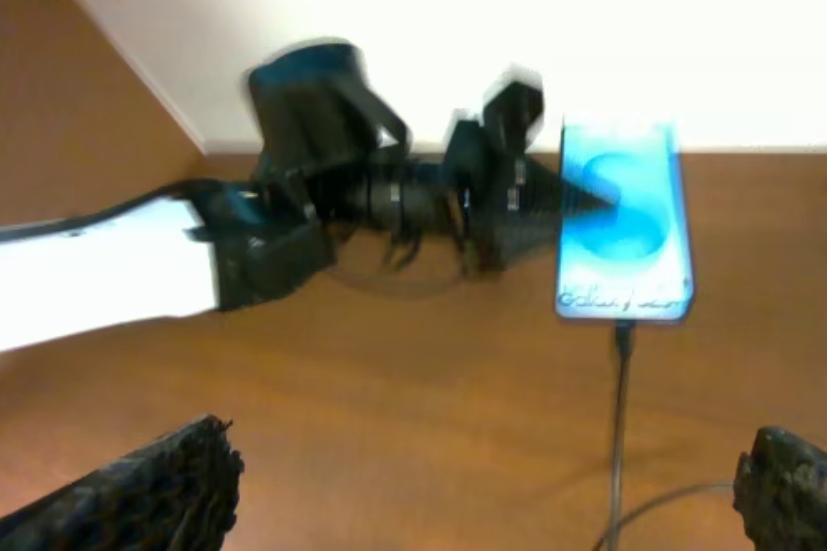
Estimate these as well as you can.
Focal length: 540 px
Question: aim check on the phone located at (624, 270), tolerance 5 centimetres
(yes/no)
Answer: No

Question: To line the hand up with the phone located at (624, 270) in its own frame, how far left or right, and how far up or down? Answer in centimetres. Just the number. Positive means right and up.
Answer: [7.6, -7.2]

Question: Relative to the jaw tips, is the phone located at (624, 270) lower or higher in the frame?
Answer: Higher

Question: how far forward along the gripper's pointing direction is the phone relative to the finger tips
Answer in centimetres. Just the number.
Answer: 21.3

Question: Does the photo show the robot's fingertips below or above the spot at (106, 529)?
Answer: Above

